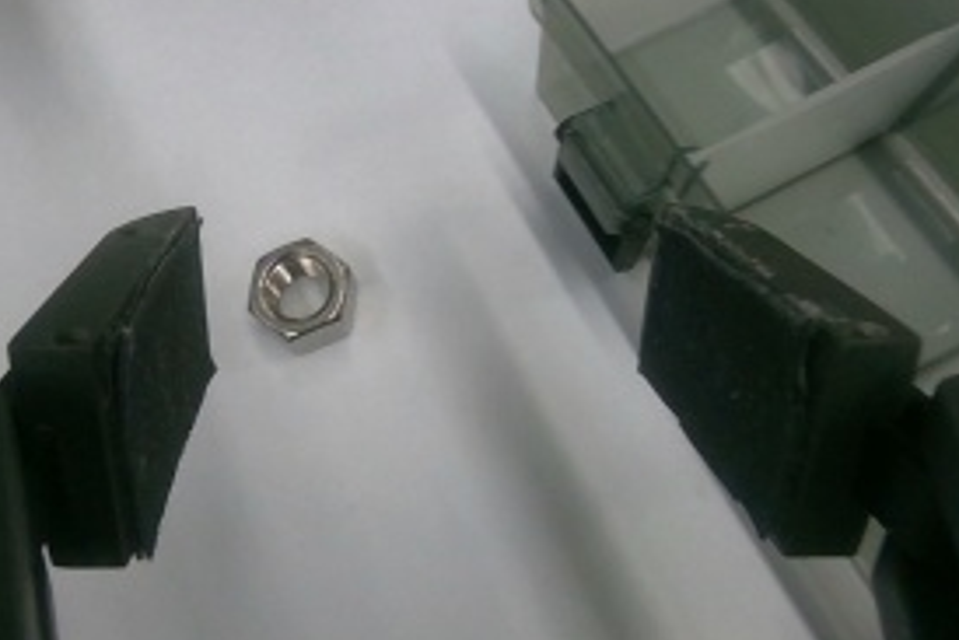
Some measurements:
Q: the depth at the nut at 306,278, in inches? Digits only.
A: 6.8
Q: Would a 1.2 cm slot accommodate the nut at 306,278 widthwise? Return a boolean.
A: False
